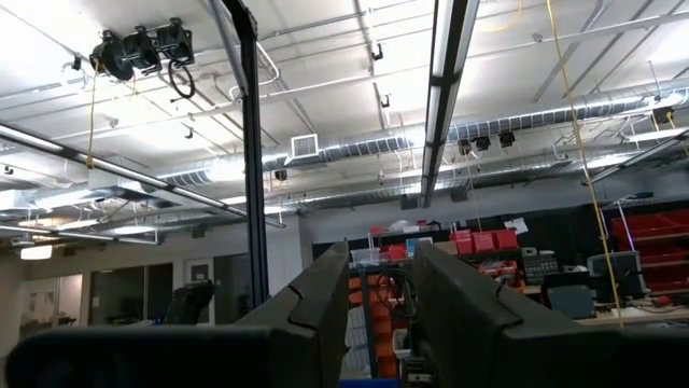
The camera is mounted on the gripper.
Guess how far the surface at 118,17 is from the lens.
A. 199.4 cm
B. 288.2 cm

A. 199.4 cm

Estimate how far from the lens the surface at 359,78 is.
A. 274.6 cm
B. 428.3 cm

A. 274.6 cm

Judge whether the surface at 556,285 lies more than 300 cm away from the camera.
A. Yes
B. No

B. No

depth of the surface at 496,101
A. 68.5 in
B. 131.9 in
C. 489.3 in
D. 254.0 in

B. 131.9 in

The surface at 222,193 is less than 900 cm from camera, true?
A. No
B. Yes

B. Yes

